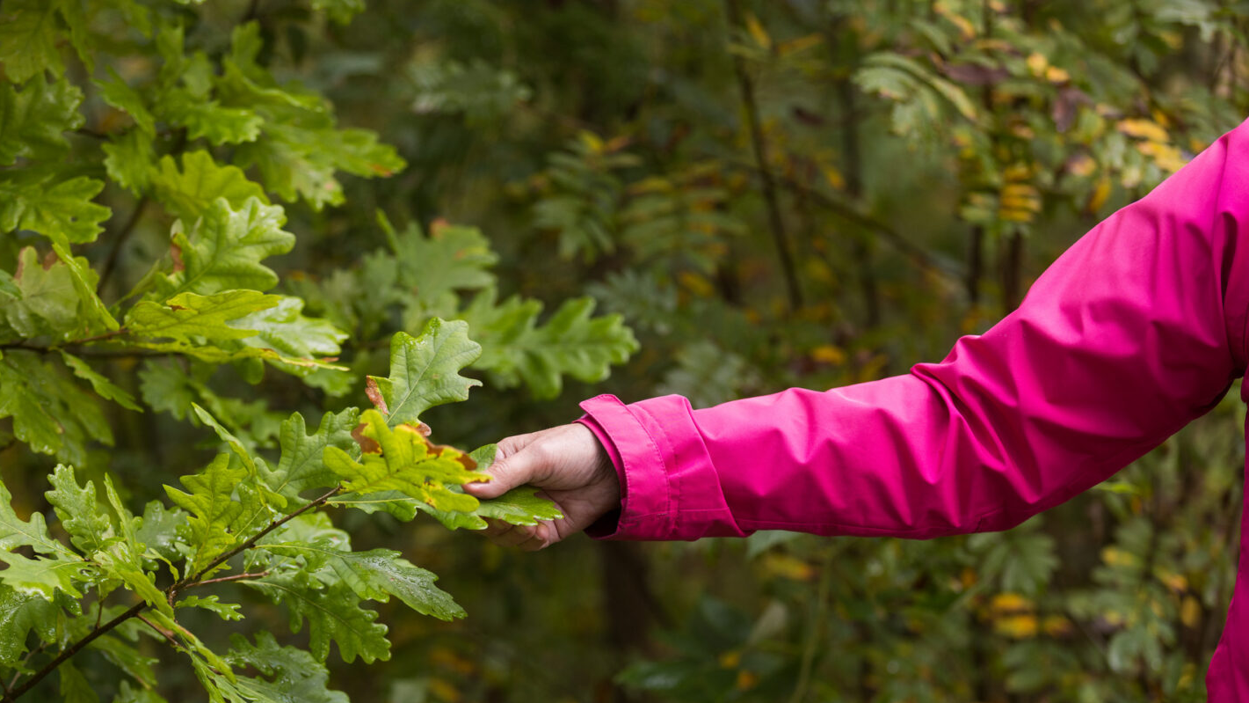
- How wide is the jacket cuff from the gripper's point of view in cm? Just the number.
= 12.3
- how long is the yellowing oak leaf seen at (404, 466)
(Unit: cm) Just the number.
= 11.5
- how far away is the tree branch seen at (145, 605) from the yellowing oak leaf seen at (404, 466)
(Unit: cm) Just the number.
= 25.2
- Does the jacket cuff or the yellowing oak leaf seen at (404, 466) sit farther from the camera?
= jacket cuff
